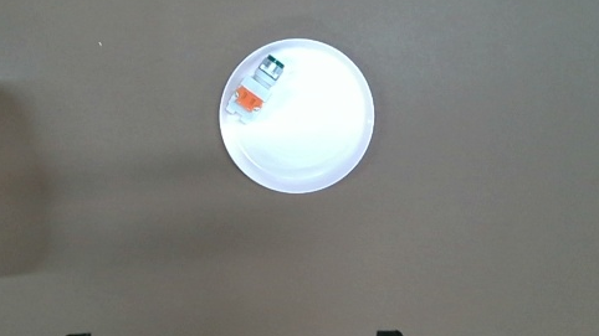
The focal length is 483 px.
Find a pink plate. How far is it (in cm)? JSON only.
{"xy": [326, 142], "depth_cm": 59.3}
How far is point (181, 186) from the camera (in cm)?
61.6
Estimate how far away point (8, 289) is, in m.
0.654
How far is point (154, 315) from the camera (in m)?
0.646
